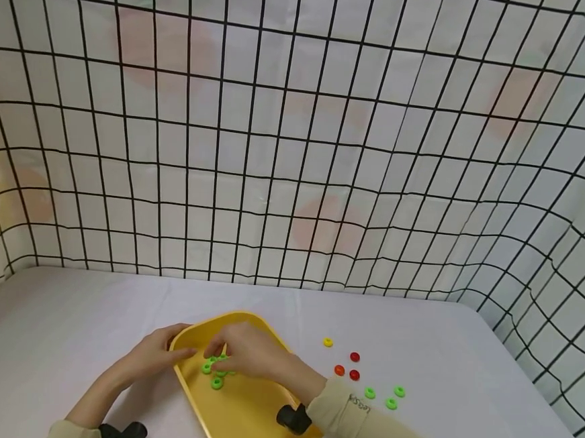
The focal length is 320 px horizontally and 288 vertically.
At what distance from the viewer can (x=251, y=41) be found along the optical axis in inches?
19.03

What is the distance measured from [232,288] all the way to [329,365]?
0.265 m

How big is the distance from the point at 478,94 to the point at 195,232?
575mm

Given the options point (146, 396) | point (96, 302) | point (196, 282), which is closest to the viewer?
point (146, 396)

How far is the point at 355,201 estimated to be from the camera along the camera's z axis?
0.633 metres

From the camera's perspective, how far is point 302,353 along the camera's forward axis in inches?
22.82

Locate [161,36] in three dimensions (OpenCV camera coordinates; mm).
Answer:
(-197, -304, 476)

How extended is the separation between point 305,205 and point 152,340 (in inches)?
14.31

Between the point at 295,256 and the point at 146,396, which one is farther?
the point at 295,256

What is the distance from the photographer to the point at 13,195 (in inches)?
22.64

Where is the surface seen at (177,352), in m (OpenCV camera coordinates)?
(-0.163, 0.211, 0.454)

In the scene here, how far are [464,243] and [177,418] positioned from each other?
63.7cm

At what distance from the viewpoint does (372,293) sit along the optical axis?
2.486 feet

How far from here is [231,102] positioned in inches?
20.75

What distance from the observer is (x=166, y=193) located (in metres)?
0.605

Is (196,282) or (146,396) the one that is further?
(196,282)

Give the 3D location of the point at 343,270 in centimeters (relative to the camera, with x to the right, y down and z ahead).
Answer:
(11.0, 12.6, 71.3)

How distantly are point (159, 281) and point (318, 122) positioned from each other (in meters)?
0.483

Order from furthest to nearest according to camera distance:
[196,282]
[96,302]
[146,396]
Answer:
[196,282]
[96,302]
[146,396]

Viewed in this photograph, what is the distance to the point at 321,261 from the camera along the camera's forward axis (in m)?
0.705

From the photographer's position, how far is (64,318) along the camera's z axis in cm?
56.6

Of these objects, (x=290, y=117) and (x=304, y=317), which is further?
(x=304, y=317)

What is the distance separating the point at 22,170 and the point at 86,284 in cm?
26.9
